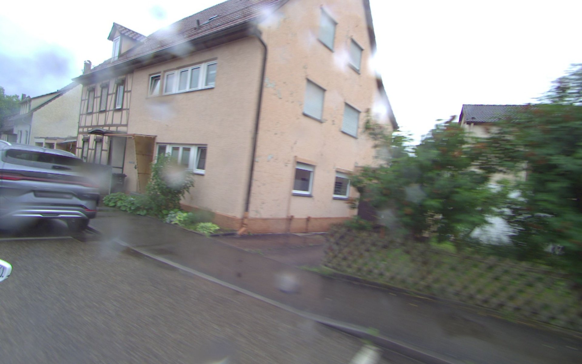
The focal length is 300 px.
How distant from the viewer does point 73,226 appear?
260 inches

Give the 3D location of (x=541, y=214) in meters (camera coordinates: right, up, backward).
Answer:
(3.71, -0.35, -4.45)

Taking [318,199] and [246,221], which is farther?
[318,199]

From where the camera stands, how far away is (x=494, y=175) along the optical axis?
5.50m

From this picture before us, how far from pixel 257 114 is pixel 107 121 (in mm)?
10769

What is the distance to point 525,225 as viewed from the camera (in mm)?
5151

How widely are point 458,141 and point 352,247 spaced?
3034mm

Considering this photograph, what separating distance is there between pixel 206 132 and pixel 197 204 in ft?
7.64

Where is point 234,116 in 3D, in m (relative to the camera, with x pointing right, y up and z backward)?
(-1.75, 2.16, -9.06)

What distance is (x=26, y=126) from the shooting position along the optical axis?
88.1ft

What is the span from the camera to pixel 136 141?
11.5 metres

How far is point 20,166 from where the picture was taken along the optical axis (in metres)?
5.16

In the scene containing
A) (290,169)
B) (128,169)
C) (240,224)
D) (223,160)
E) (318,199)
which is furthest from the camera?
(128,169)

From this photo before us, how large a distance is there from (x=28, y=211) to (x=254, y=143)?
516 centimetres

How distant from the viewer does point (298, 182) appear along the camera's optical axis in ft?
35.7

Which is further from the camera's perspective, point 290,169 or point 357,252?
point 290,169

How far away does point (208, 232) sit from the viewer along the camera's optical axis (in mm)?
7948

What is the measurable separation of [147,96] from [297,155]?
286 inches

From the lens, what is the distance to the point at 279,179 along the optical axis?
32.2 feet

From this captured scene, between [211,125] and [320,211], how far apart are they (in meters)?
5.23

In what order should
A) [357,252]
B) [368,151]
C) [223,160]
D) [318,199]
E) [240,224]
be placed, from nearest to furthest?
[357,252] < [240,224] < [223,160] < [318,199] < [368,151]

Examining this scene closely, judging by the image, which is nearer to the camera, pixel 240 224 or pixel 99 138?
pixel 240 224

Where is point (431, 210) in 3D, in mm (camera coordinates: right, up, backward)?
(2184, -303, -4690)
